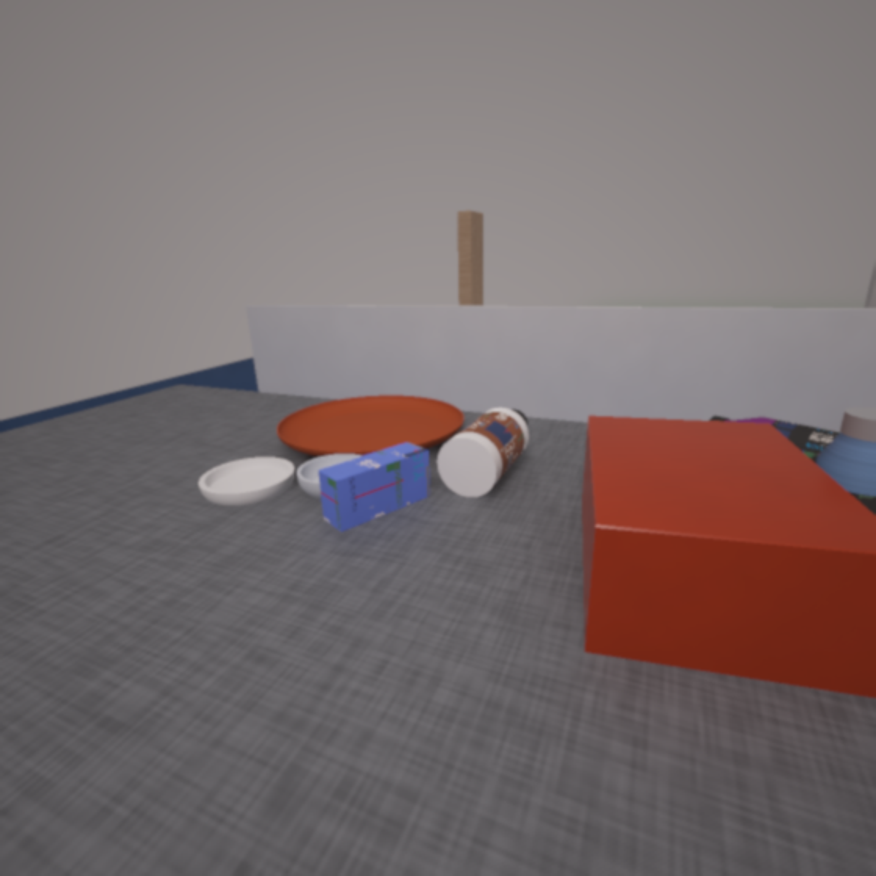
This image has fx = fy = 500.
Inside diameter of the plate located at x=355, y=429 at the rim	223 millimeters
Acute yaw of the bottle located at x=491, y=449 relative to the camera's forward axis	26 degrees
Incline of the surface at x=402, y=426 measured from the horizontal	0 degrees
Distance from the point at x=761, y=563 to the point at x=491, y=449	234 millimeters
